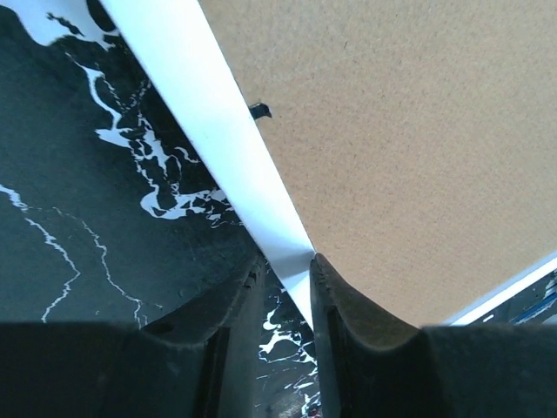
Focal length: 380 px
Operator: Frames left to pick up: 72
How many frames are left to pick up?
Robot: There are 72 frames left to pick up.
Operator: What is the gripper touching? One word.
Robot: Frame
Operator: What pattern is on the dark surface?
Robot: It has white, marble-like veins.
Operator: What's the camera depth reading for the spot at (522, 90) in millimeters? Answer in JSON.
Robot: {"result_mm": 146}
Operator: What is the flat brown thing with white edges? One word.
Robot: Board
